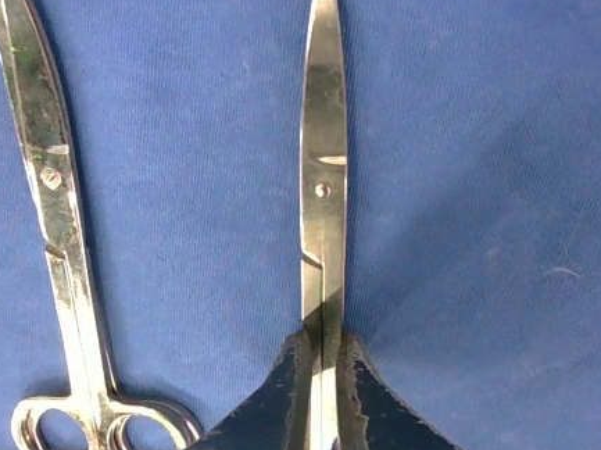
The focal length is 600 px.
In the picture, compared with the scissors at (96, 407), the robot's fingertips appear higher.
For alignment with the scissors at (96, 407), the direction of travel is left.
